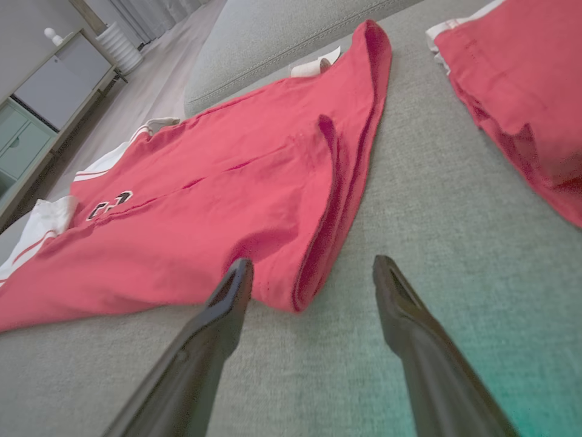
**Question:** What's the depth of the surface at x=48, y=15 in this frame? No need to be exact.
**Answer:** 261 centimetres

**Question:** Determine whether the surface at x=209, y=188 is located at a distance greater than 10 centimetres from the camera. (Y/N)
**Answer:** Y

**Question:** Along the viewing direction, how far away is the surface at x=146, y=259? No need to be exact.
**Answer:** 19 centimetres

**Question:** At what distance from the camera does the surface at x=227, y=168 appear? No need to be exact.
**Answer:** 21 centimetres

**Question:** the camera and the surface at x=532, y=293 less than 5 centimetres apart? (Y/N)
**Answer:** N

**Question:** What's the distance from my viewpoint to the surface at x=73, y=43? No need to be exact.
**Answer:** 238 centimetres

